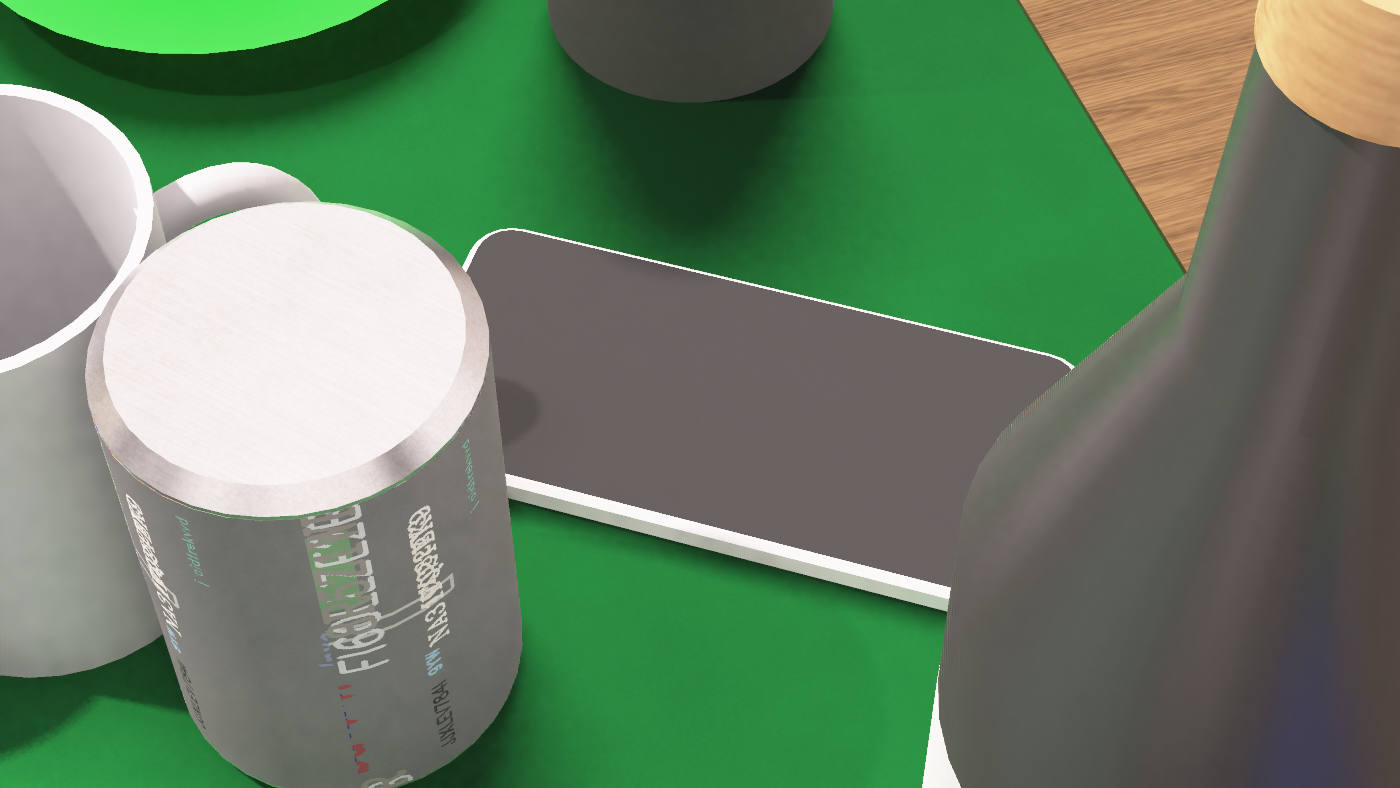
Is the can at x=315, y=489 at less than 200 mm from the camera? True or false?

False

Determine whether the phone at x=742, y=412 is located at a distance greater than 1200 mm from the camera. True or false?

False

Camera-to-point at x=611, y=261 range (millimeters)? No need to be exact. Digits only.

602

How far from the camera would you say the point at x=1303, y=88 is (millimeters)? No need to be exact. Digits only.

250

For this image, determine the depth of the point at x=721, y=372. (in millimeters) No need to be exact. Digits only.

582

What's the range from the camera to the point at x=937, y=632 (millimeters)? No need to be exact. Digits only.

548

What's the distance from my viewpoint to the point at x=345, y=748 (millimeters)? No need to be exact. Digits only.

504

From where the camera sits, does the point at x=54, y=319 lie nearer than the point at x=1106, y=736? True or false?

False

